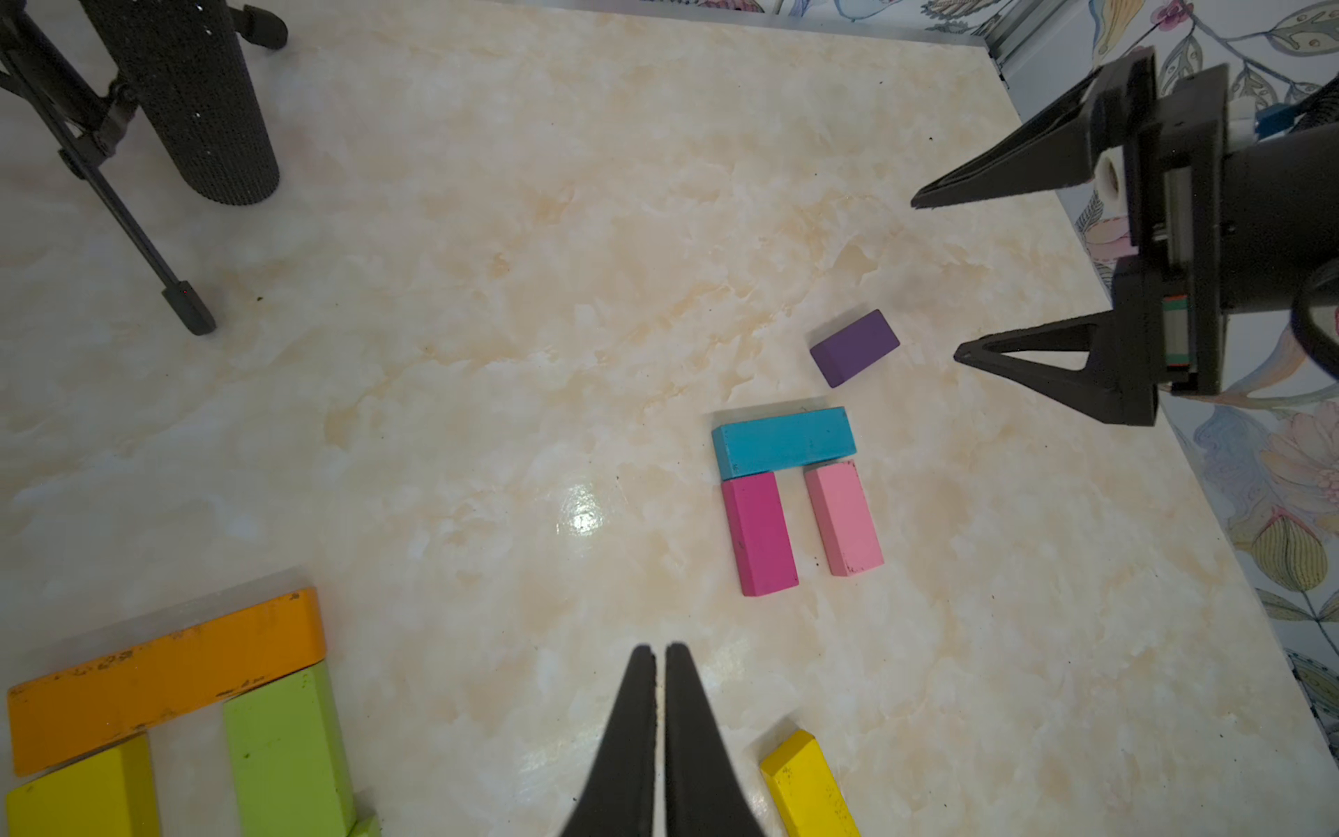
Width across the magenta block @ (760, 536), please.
32 millimetres or so.
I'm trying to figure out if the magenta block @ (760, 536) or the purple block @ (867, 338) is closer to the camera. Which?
The closer one is the magenta block.
